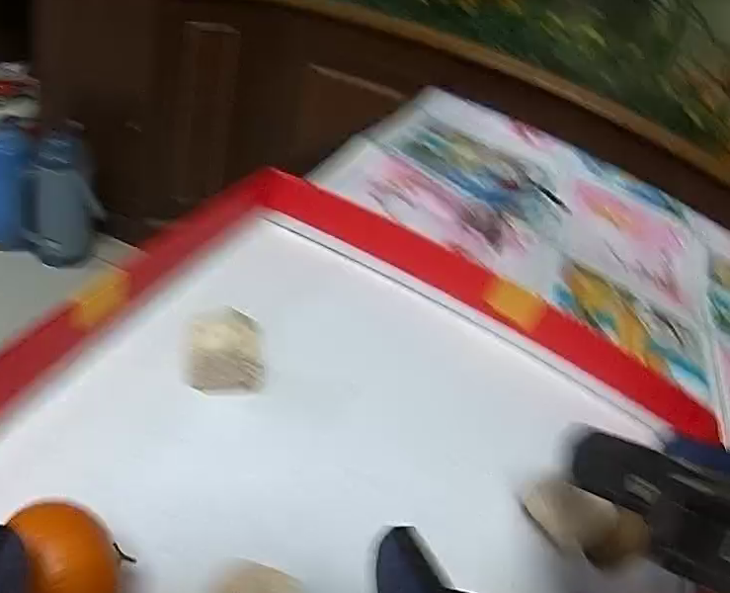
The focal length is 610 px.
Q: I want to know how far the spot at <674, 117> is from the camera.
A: 1.16 m
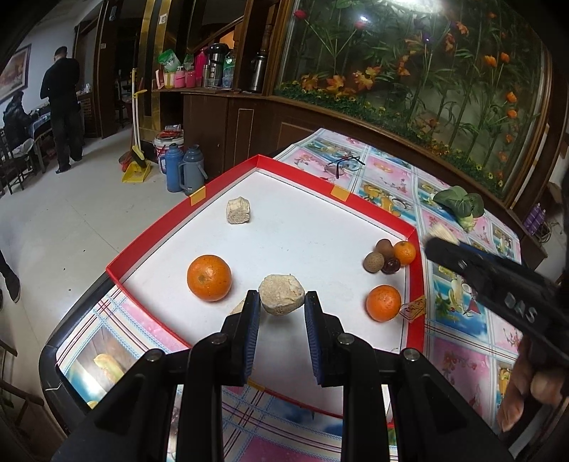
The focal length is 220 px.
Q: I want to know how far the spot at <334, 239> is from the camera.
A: 0.25 m
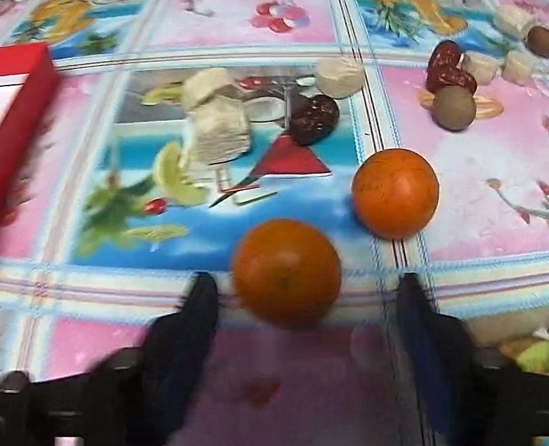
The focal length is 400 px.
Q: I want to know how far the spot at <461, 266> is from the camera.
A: 0.15 m
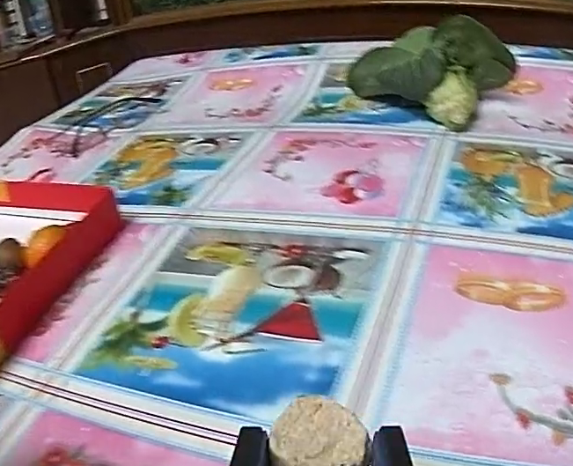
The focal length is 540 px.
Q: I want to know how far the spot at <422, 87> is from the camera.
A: 0.41 m
